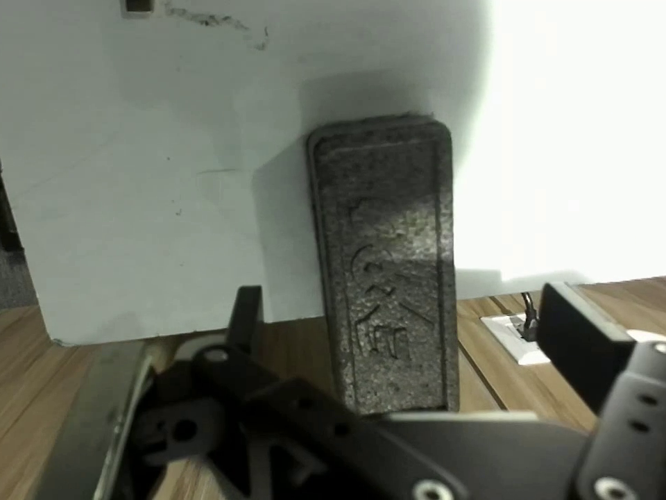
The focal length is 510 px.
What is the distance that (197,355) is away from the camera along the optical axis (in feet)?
0.360

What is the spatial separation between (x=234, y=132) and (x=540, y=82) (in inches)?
4.83

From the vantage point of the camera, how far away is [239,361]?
109mm

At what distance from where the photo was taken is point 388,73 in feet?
0.660

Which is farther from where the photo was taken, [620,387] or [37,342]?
[37,342]

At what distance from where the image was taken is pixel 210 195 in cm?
21.0

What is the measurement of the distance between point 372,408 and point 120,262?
12.4cm

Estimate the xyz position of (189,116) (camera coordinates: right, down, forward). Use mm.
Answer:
(-58, -54, 202)

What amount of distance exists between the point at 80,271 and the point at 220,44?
0.113 m

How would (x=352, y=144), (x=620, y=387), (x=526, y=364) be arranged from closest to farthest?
(x=620, y=387) < (x=352, y=144) < (x=526, y=364)

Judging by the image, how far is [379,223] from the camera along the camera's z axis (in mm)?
196

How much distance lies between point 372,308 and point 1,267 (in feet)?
3.625

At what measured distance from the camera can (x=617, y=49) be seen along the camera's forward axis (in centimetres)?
20.2

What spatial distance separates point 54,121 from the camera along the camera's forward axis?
0.202m

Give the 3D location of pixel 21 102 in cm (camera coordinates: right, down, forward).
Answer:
(-12.5, -5.9, 19.9)

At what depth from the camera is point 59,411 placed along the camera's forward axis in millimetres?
654

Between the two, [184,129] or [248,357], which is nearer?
[248,357]

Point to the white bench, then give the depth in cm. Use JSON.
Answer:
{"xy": [146, 230], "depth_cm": 21.3}
